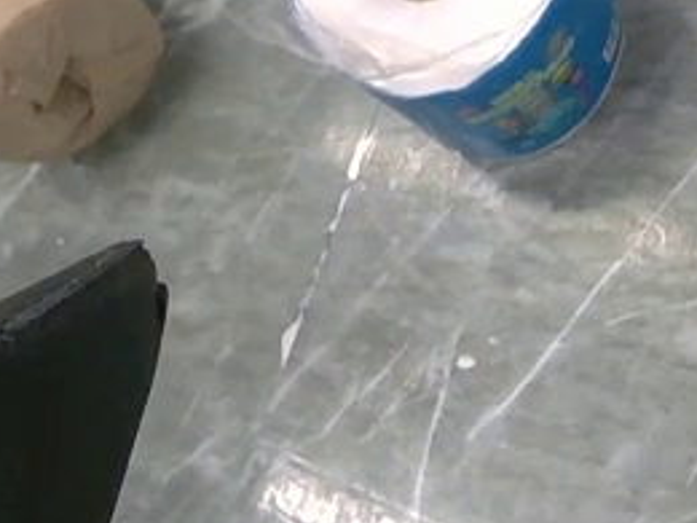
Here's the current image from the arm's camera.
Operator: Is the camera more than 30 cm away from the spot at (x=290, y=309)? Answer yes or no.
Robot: Yes.
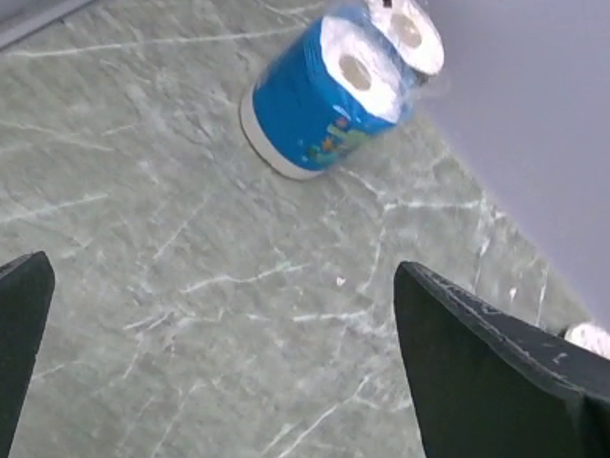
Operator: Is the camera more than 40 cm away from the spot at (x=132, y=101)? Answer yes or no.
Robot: Yes.
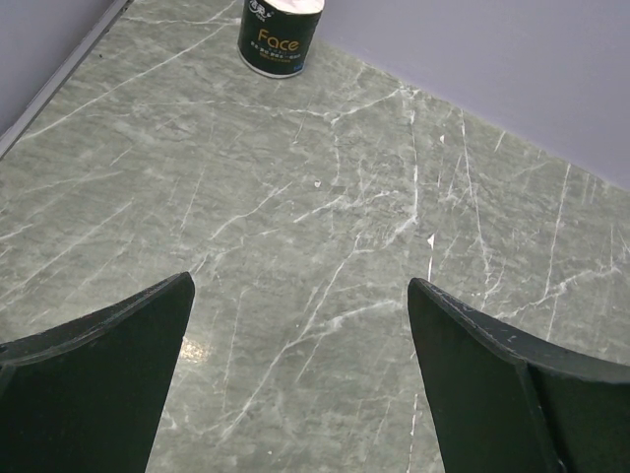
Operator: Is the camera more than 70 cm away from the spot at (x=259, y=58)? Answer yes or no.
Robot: No.
